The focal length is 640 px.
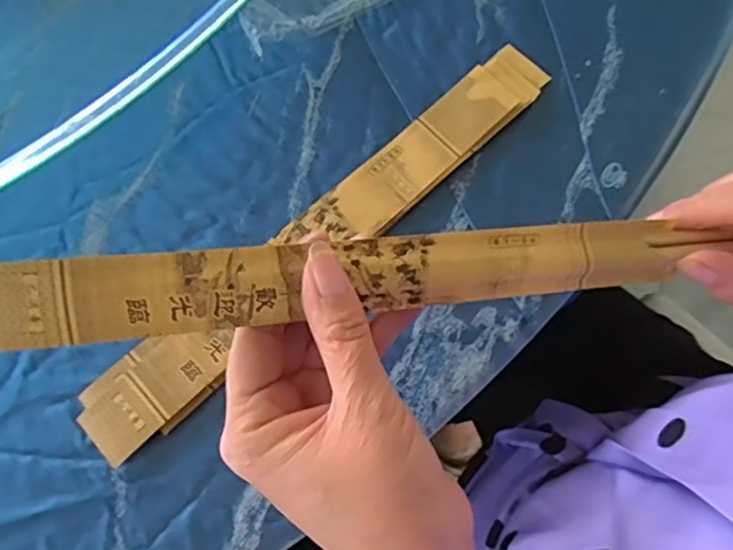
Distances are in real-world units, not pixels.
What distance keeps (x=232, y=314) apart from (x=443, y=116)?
0.549ft

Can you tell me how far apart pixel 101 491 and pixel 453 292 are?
0.186 meters

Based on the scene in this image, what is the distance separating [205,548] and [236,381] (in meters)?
0.107

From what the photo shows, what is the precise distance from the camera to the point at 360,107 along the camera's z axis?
345 mm

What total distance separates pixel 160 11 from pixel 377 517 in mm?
284

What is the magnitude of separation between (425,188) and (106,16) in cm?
20.3

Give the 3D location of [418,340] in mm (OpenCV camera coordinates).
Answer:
(25, 31, 311)

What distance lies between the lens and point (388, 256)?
0.236m

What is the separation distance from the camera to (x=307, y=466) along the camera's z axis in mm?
213

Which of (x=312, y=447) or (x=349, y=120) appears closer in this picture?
(x=312, y=447)

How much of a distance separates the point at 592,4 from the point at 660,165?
0.102 metres

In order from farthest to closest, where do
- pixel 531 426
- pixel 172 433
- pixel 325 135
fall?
pixel 531 426 > pixel 325 135 > pixel 172 433

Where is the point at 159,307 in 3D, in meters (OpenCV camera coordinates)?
(-0.072, 0.011, 0.221)

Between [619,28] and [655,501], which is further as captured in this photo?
[619,28]

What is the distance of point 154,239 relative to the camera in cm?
32.6

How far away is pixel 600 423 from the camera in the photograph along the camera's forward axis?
405 millimetres

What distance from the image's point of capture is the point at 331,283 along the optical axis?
0.732 ft

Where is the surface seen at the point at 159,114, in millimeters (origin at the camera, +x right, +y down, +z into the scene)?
(-112, -87, 346)

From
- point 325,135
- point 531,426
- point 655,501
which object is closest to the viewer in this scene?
point 655,501

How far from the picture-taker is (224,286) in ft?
0.732

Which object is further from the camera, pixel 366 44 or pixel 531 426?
pixel 531 426

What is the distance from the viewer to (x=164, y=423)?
291 mm

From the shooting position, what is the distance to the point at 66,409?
11.90 inches
